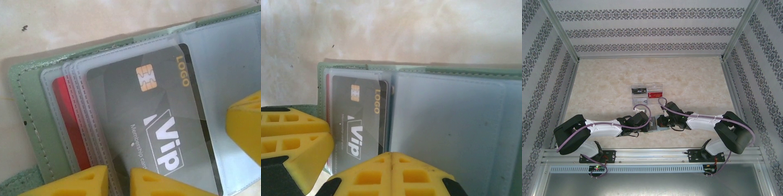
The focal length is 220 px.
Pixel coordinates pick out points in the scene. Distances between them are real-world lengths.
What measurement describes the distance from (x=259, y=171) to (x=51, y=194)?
13.2 centimetres

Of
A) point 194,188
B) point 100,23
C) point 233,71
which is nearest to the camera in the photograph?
point 194,188

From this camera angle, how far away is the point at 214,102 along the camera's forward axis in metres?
0.120

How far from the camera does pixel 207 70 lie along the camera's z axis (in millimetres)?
118

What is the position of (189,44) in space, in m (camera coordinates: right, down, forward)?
(0.030, -0.027, 0.113)

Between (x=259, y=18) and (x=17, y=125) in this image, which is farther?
(x=259, y=18)

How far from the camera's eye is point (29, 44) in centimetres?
8.7

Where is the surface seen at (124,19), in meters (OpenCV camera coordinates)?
(-0.003, -0.039, 0.107)

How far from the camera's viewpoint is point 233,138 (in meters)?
0.114

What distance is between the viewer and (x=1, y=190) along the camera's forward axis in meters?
0.080

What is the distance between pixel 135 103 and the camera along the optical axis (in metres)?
0.098

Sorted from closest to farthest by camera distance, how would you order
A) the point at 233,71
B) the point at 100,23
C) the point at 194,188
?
the point at 194,188 < the point at 100,23 < the point at 233,71

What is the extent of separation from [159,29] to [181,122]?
0.165 feet

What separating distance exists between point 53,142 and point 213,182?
0.086 m

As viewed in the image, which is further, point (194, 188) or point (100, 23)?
point (100, 23)

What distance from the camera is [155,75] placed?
10.2 centimetres

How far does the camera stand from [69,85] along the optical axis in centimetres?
8.7

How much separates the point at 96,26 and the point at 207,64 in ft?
0.203

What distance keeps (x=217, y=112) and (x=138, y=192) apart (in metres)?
0.072

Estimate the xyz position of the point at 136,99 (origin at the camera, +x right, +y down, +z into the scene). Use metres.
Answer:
(0.003, 0.001, 0.098)

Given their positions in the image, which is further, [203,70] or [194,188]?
[203,70]

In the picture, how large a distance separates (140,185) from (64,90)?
1.83 inches

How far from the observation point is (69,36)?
9.5 cm
